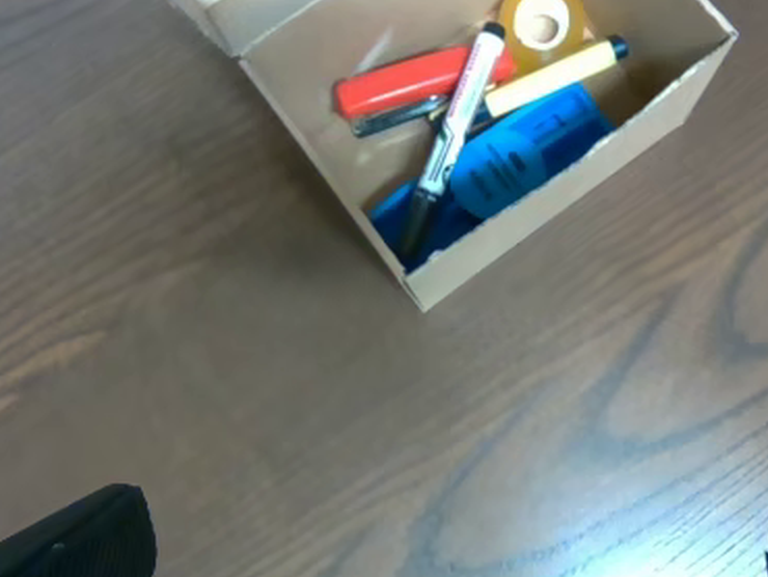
> Relative to the gripper in the camera image, which side does the tape roll located at (544, 17) occupy, right or left?
right
> Someone who gets it wrong says the blue magnetic whiteboard duster located at (555, 129) is on which side of the gripper in the camera view, left or right?
left
> Which side of the gripper, right or left, faces toward the blue magnetic whiteboard duster located at (555, 129) in the camera image?
right
